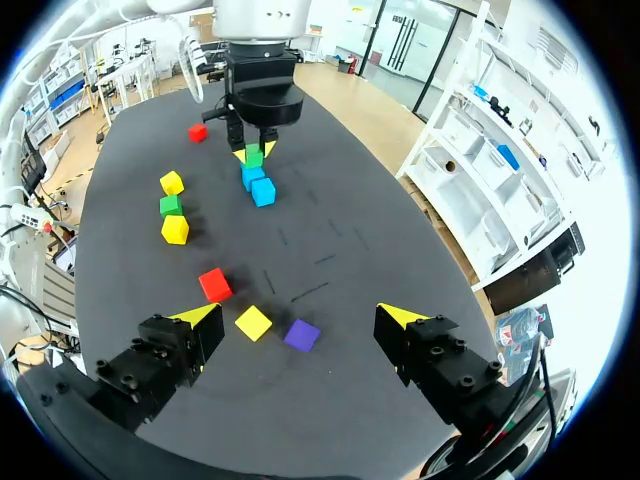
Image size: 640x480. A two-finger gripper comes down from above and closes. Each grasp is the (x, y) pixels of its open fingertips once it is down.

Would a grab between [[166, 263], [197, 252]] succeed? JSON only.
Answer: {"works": false, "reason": "misses"}

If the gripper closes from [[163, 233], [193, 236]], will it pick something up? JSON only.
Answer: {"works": true}

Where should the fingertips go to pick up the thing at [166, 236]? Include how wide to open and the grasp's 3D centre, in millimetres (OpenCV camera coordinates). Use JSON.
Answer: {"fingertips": [[154, 236], [203, 230]], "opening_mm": 82, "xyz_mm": [-190, 1, 270]}

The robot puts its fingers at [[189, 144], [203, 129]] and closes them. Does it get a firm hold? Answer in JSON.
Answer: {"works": true}

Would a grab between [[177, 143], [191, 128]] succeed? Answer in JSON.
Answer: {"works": false, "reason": "misses"}

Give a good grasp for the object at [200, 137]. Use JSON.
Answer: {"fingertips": [[184, 141], [211, 131]]}

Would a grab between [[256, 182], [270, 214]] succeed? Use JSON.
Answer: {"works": false, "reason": "blocked"}

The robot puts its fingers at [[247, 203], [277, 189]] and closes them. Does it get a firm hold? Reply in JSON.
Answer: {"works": true}

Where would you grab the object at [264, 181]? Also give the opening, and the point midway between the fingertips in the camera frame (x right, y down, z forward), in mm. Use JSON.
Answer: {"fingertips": [[247, 200], [278, 192]], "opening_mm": 53, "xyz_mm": [-71, -60, 333]}

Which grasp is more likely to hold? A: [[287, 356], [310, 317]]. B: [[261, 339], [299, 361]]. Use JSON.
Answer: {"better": "A", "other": "slips"}

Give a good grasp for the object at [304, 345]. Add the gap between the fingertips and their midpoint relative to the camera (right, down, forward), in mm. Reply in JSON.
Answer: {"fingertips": [[280, 325], [317, 347]], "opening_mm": 53, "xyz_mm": [-10, 125, 233]}

